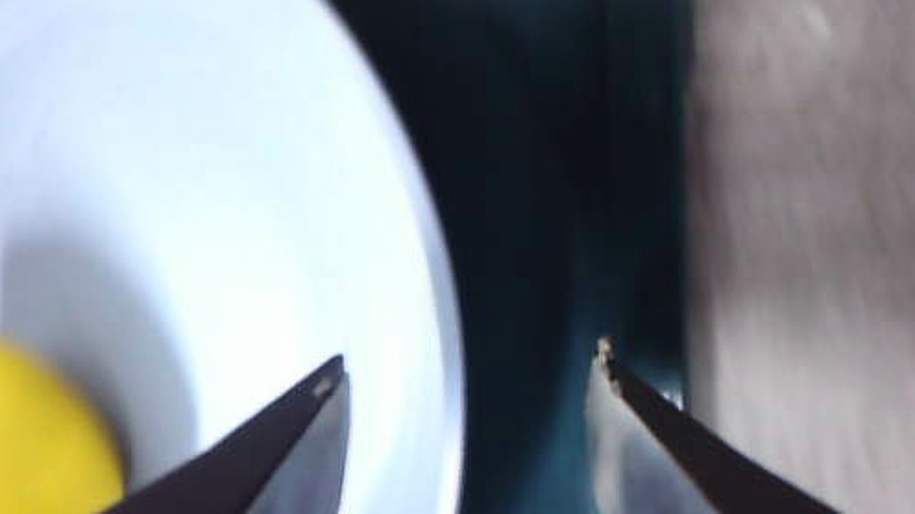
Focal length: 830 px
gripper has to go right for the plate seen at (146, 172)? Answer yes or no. No.
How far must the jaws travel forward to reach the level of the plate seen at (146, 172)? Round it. 3 inches.
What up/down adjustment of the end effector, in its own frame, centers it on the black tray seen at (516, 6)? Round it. 2 inches up.
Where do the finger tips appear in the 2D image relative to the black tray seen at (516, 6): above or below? Below.
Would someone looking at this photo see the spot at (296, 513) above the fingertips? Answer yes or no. No.
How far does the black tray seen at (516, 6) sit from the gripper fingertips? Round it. 3 inches.
